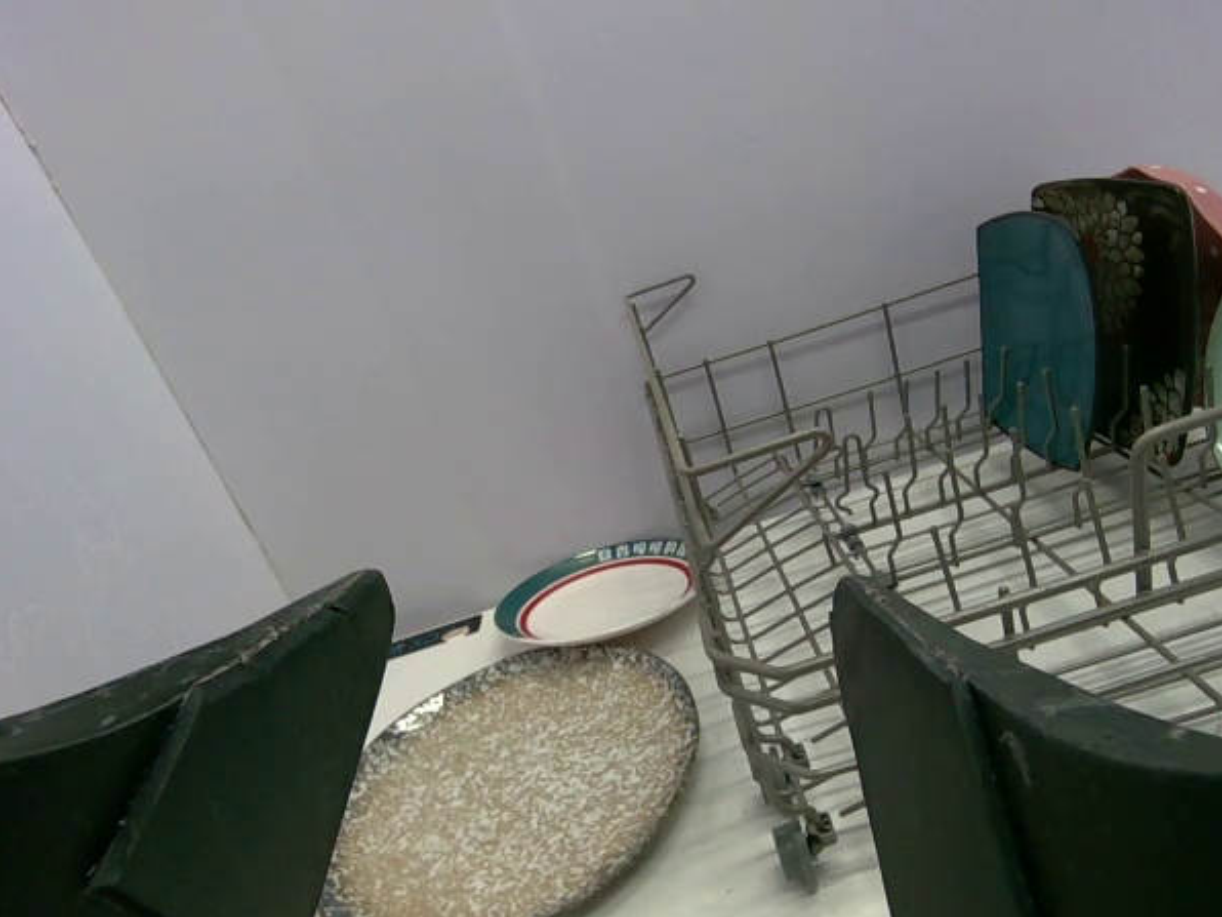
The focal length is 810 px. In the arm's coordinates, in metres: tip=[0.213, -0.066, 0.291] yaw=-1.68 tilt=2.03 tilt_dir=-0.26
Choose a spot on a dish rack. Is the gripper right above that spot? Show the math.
Dish rack: at (1136, 634)
Where the gripper would land: below the picture
Gap right in the picture ≈ 0.228 m
Gap up in the picture ≈ 0.271 m
Picture right, in the arm's axes = (cos(yaw), sin(yaw)) = (cos(-1.68), sin(-1.68)) = (-0.109, -0.994)
Picture up, in the arm's axes = (-sin(yaw), cos(yaw)) = (0.994, -0.109)
Move = gap right · picture right + gap up · picture up = 0.228 · (-0.109, -0.994) + 0.271 · (0.994, -0.109) = (0.245, -0.256) m
Goal = tip + move = (0.213, -0.066) + (0.245, -0.256) = (0.458, -0.322) m
Length of the move = √(0.245² + (-0.256)²) = 0.354 m
Lined up (within 0.02 m)? 0.354 ≥ 0.02, so no
